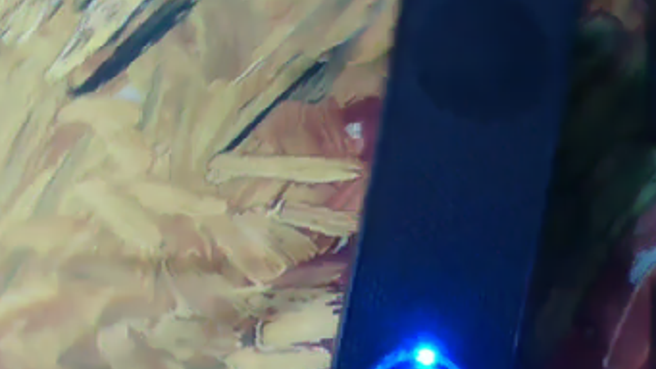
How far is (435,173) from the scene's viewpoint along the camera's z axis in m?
0.268

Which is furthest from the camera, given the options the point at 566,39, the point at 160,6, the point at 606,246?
the point at 160,6

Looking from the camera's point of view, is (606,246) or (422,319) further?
(606,246)

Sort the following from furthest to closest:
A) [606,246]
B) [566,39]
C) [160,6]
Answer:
[160,6] → [606,246] → [566,39]

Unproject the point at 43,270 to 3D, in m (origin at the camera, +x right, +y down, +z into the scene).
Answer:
(-0.106, 0.032, 0.342)

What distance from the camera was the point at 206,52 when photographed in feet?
1.101

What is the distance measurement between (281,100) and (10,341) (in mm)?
135

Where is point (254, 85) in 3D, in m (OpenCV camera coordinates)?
(-0.028, -0.038, 0.333)

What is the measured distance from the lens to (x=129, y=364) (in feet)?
1.105

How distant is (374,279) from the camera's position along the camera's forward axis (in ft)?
0.884

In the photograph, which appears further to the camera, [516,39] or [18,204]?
[18,204]

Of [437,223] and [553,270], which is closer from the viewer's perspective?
[437,223]

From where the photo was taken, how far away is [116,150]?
1.113 ft

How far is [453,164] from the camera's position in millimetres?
267

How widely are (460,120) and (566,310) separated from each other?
96mm

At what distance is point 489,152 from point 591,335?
0.313 ft

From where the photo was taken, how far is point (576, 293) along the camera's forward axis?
1.041 ft

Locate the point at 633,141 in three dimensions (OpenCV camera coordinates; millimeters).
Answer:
(114, -16, 316)

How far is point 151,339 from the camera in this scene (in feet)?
1.102

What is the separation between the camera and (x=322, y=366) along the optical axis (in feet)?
1.076

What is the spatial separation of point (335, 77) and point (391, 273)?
0.303 feet

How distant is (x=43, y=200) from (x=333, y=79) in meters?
0.118

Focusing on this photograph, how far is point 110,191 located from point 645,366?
21.0cm
